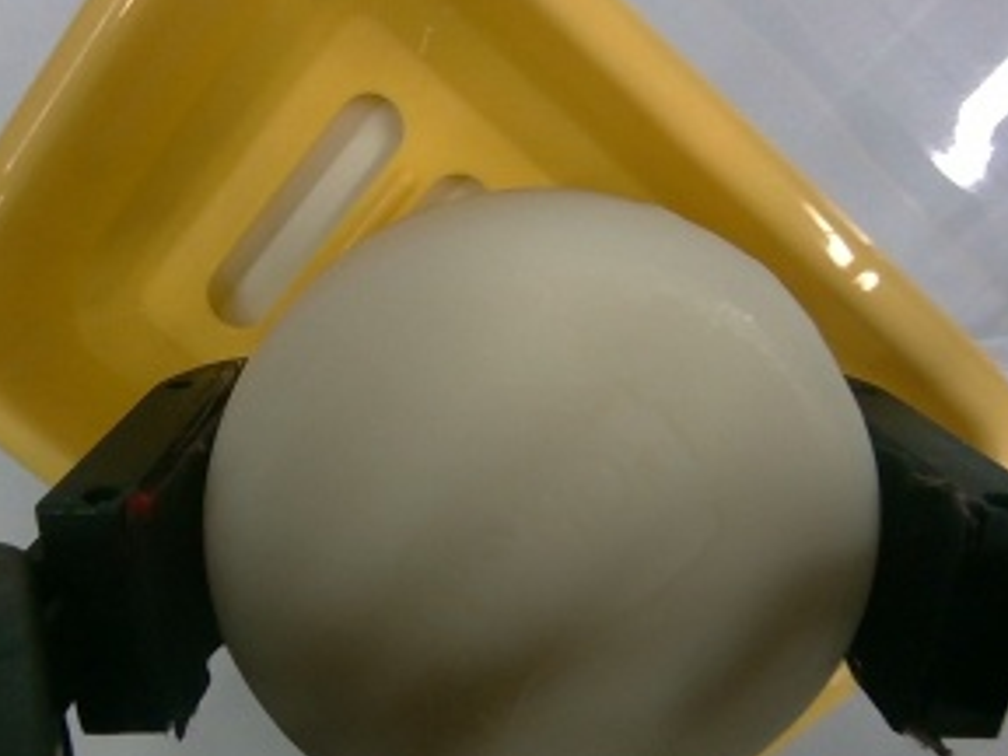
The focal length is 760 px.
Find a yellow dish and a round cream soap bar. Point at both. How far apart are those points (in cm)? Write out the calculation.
Yellow dish: pixel (498, 78), depth ≈ 10.7 cm
Round cream soap bar: pixel (540, 502), depth ≈ 7.1 cm
Offset across the image ≈ 5.4 cm
Depth offset = 10.7 − 7.1 = 3.6 cm
Straight-line distance = √(offset across the image² + depth offset²) = √(5.4² + 3.6²) = 6.5 cm
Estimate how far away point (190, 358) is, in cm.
12.9
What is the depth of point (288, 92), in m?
0.114
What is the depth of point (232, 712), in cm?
15.7
